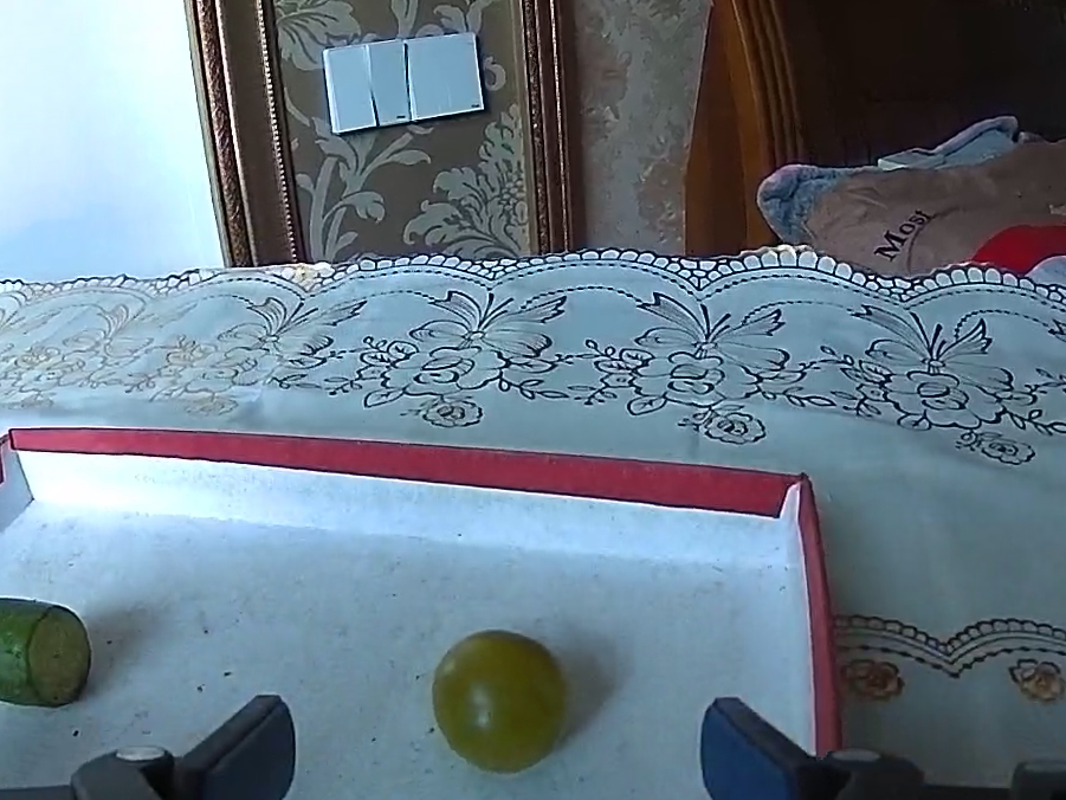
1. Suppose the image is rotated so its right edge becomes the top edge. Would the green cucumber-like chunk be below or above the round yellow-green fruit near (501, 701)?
below
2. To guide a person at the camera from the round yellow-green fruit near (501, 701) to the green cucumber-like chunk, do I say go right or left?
left
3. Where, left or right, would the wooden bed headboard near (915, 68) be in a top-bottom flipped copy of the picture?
right
